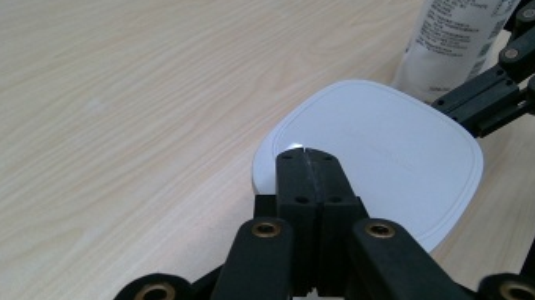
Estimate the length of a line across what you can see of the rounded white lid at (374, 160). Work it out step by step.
Real size ≈ 7.4 cm
Endpoints: (265, 139), (478, 181)
Apparent size = sqrt((478 - 265)^2 + (181 - 139)^2) = 217 px
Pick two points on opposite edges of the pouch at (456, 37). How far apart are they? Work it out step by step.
Real size ≈ 6.8 cm
Endpoints: (420, 17), (487, 55)
Apparent size = sqrt((487 - 420)^2 + (55 - 17)^2) = 77 px
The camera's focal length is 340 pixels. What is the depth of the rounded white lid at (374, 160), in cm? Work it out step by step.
Distance from the camera = focal length * real size / apparent size = 340 * 7.4 / 217 = 11.6 cm
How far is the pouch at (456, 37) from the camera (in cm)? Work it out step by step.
Distance from the camera = focal length * real size / apparent size = 340 * 6.8 / 77 = 30.0 cm
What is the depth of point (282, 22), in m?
0.404
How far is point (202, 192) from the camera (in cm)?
25.3
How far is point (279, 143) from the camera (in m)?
0.122
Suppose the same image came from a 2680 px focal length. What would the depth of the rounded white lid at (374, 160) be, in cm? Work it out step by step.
Distance from the camera = focal length * real size / apparent size = 2680 * 7.4 / 217 = 91.4 cm
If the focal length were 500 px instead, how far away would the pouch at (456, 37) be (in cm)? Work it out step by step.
Distance from the camera = focal length * real size / apparent size = 500 * 6.8 / 77 = 44.2 cm
